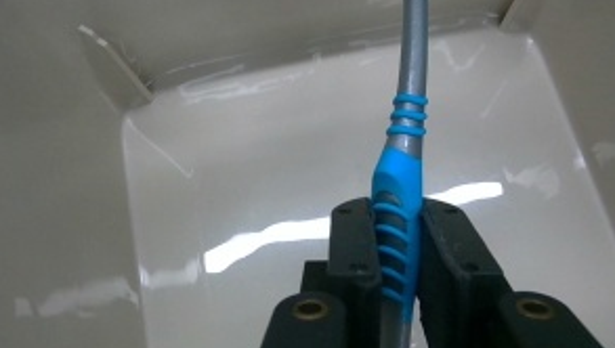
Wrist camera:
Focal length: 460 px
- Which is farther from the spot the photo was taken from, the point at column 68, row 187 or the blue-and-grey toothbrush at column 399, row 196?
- The point at column 68, row 187
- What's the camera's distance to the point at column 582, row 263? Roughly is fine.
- About 16 cm
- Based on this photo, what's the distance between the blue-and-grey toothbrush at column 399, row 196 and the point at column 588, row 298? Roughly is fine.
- About 11 cm
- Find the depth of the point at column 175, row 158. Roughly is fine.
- About 18 cm
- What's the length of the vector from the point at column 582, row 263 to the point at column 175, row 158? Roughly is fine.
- About 16 cm
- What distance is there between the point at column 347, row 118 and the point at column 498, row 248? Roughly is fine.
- About 8 cm
